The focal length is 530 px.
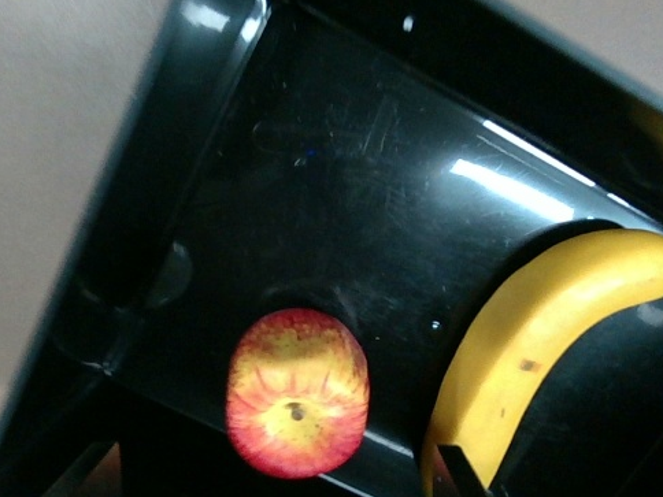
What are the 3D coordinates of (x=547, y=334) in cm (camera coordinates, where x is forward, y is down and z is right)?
(24.9, 4.0, 10.0)

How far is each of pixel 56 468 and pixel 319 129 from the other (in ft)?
0.64

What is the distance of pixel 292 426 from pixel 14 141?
198mm

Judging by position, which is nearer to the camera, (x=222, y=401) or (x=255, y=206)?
(x=255, y=206)

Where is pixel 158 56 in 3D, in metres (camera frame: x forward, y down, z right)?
(0.163, -0.059, -0.053)

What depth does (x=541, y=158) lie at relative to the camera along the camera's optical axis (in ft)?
0.89

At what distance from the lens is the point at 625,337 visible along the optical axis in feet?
0.96

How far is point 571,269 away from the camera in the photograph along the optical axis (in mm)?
251

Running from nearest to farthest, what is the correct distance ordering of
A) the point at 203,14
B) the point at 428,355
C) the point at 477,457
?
1. the point at 203,14
2. the point at 477,457
3. the point at 428,355

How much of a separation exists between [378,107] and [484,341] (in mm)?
126

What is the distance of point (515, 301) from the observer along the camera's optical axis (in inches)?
10.22

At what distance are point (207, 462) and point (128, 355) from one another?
0.239ft

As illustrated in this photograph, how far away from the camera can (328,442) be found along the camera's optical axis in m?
0.23

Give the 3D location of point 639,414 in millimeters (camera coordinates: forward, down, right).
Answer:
(301, 94, 174)

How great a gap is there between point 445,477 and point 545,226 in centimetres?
18.0

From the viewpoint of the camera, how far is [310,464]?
0.23 meters

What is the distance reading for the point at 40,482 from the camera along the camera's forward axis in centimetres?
20.8

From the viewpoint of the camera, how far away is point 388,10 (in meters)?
0.21

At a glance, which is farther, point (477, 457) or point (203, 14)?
point (477, 457)

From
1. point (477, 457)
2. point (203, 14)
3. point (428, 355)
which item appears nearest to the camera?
point (203, 14)

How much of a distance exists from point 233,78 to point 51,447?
0.620 feet

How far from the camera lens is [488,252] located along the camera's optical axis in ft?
0.92

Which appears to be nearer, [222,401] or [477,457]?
[477,457]
